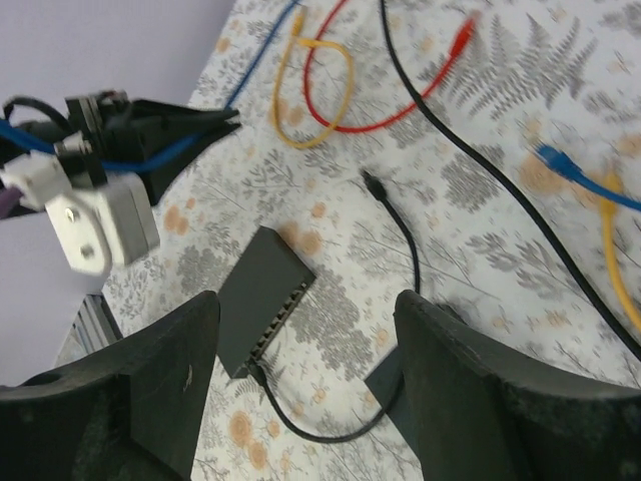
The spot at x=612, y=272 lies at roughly 300 mm from the camera.
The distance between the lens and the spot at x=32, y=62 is 639 mm.
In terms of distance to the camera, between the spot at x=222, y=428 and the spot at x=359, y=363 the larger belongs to the spot at x=222, y=428.
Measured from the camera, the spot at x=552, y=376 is 76 mm away.
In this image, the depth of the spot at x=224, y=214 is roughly 622 mm.
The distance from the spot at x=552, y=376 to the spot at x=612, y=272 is 275 mm.
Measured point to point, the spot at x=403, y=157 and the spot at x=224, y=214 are 288 mm apart.
